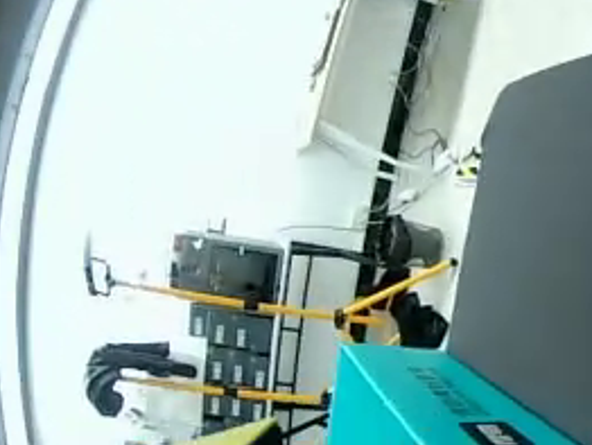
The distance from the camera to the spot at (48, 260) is 2.88 m.
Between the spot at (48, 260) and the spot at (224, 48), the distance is 1.76 m.
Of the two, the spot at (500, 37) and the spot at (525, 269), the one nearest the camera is the spot at (525, 269).
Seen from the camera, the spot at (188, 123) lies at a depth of 2.94 m.
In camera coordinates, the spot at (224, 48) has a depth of 2.94 m.
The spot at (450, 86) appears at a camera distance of 2.62 m.
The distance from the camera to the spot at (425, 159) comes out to 2.76 m.
